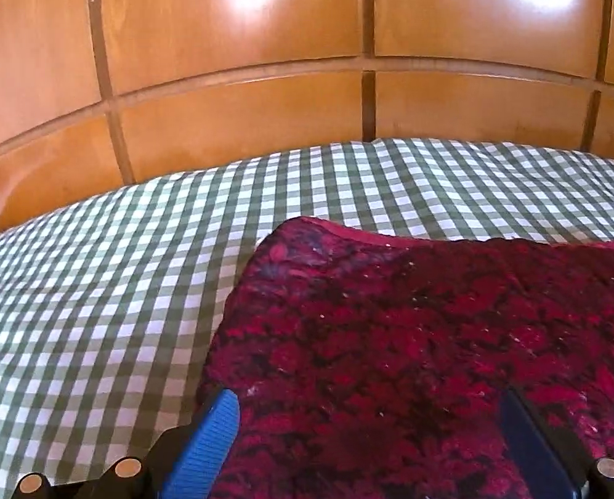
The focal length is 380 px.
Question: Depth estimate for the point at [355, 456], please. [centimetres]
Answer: Roughly 14.7 cm.

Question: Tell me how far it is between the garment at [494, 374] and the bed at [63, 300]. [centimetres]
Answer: Roughly 41.2 cm.

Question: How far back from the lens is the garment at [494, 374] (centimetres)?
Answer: Roughly 16.8 cm.

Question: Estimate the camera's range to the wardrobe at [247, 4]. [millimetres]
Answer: Roughly 468 mm.

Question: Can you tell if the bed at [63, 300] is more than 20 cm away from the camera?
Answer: Yes.

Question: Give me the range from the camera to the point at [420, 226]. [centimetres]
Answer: Roughly 37.9 cm.

